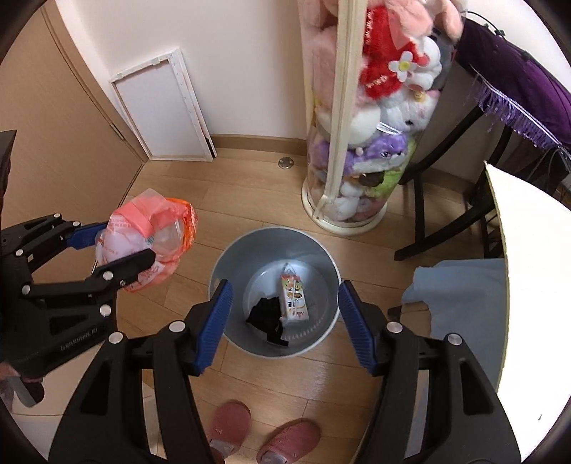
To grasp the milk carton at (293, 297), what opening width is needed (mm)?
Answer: 63
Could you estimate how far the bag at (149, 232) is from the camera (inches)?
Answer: 5
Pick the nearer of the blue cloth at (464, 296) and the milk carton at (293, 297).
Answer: blue cloth
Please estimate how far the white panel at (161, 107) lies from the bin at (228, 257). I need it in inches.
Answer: 27
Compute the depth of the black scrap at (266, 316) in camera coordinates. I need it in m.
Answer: 0.54
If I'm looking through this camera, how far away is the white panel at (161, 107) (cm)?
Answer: 65
